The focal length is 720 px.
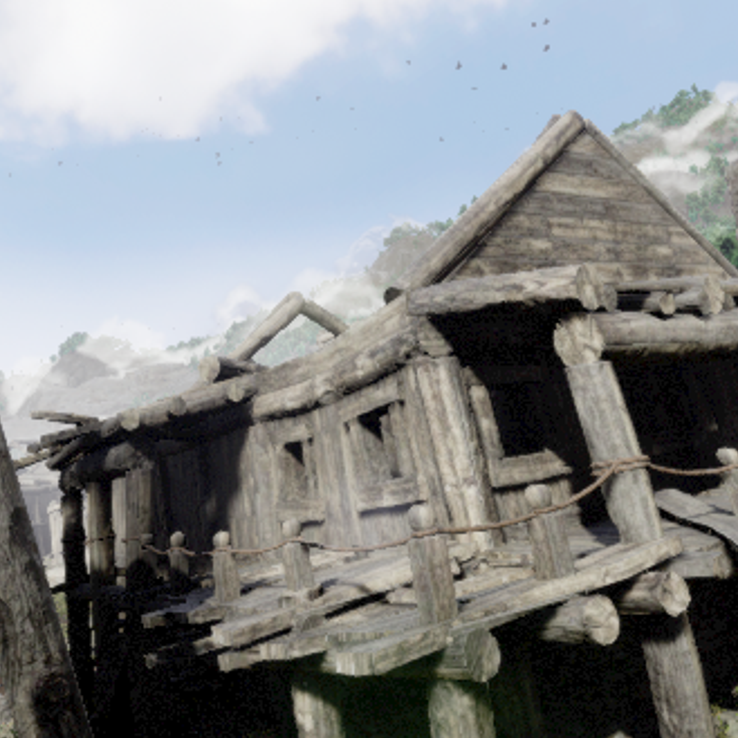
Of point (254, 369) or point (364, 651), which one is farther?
point (254, 369)

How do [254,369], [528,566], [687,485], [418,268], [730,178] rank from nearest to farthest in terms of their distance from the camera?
[528,566]
[418,268]
[687,485]
[254,369]
[730,178]

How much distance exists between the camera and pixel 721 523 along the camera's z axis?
272 inches

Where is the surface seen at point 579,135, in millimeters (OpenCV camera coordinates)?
(3339, -3688, 11717)

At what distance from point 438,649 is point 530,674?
3.63 meters

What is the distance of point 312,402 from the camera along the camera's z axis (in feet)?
34.3

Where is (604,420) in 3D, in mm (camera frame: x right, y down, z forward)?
(2100, 479, 6496)

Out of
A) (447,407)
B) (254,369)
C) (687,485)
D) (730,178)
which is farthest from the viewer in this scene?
(730,178)

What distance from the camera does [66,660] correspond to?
508 centimetres

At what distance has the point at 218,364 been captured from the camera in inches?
472

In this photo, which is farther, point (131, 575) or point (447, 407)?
point (131, 575)

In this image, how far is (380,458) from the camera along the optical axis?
9.53 m

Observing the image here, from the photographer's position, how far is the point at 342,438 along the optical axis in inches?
392

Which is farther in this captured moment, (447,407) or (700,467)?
(700,467)

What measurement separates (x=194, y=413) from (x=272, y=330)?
23.0ft

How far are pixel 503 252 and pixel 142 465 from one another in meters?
6.30

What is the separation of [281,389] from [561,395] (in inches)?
170

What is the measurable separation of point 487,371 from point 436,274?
4.56 ft

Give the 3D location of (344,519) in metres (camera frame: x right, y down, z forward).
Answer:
(-0.36, 2.10, 9.87)

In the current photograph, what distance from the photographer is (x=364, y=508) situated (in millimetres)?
9276

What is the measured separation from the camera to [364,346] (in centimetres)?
943

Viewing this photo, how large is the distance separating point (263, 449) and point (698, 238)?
848 centimetres

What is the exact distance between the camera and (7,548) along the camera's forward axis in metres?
5.03
